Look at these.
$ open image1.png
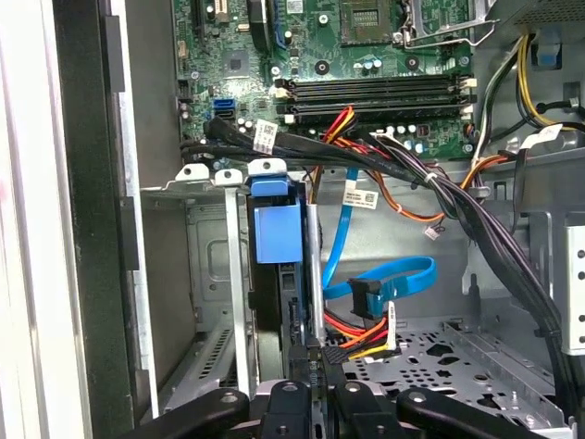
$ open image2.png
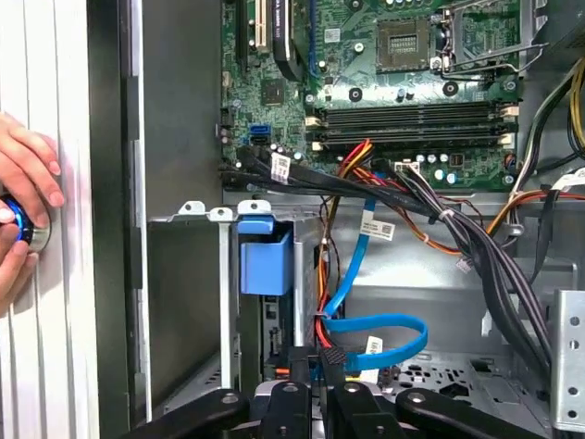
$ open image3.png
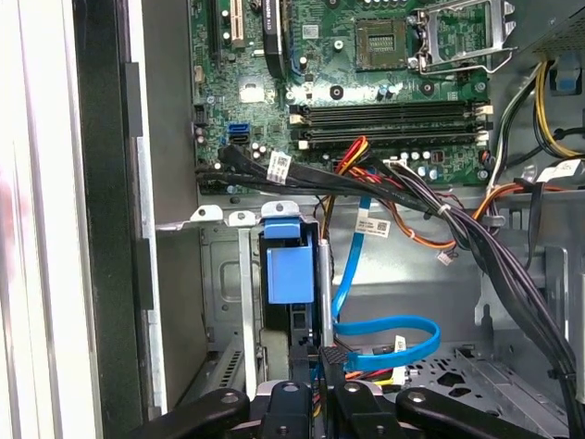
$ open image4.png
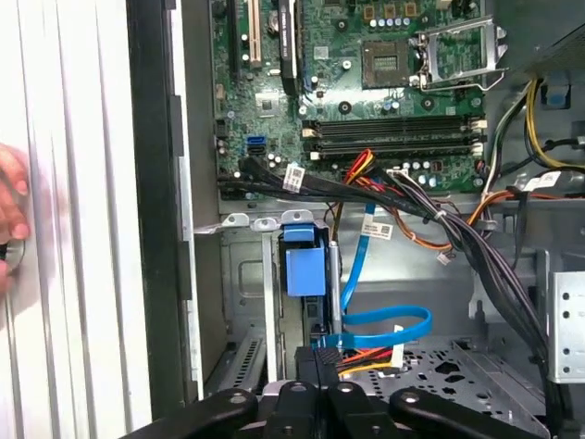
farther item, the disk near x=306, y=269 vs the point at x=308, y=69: the point at x=308, y=69
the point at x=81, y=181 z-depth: 0.37 metres
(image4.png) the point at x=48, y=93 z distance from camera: 0.37 metres
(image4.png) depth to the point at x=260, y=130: 0.34 metres
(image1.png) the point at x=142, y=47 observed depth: 0.22 metres
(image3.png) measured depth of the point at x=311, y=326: 0.18 metres
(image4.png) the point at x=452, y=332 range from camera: 0.36 metres
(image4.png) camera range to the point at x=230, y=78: 0.34 metres
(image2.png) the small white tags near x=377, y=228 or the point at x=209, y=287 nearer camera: the small white tags near x=377, y=228
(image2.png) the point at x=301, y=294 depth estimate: 0.19 metres
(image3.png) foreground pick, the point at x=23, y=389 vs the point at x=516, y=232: the point at x=516, y=232
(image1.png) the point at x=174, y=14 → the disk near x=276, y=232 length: 0.24 metres
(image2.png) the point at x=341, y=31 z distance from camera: 0.31 metres
